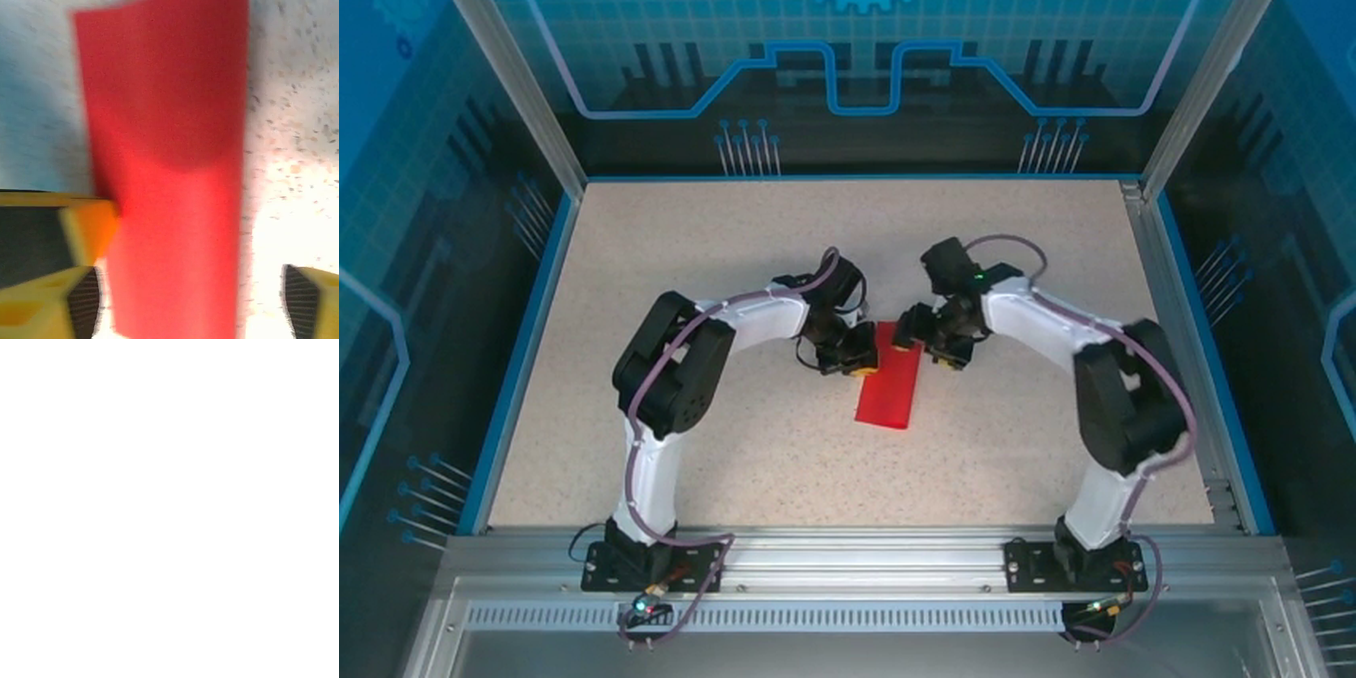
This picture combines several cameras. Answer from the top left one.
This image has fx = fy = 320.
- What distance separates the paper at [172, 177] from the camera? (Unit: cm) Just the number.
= 14.1
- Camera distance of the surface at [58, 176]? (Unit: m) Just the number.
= 0.186
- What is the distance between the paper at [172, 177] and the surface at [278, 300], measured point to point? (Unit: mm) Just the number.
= 80
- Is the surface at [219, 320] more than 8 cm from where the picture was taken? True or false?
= True
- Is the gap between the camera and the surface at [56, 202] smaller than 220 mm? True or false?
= True
